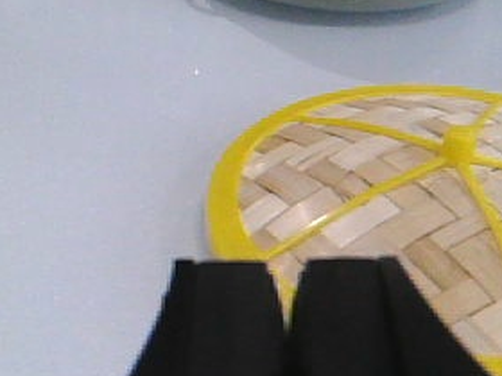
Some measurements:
Which is the more distant of the woven lid at <463, 235> and the spot at <299, 47>?
1: the spot at <299, 47>
2: the woven lid at <463, 235>
Answer: 1: the spot at <299, 47>
Which is nearest the camera out of the spot at <383, 68> and the spot at <18, 179>?
1: the spot at <18, 179>
2: the spot at <383, 68>
Answer: 1: the spot at <18, 179>
Need the closer of the spot at <103, 283> and the spot at <36, 147> to the camera.
1: the spot at <103, 283>
2: the spot at <36, 147>
Answer: 1: the spot at <103, 283>
I'm trying to tell which is farther from the camera, the spot at <95, 36> or the spot at <208, 252>.
1: the spot at <95, 36>
2: the spot at <208, 252>
Answer: 1: the spot at <95, 36>
What's the distance between the spot at <103, 283> and the woven lid at <463, 235>?
1: 7.8 cm
2: 28.4 cm
3: 14.9 cm
Answer: 3: 14.9 cm
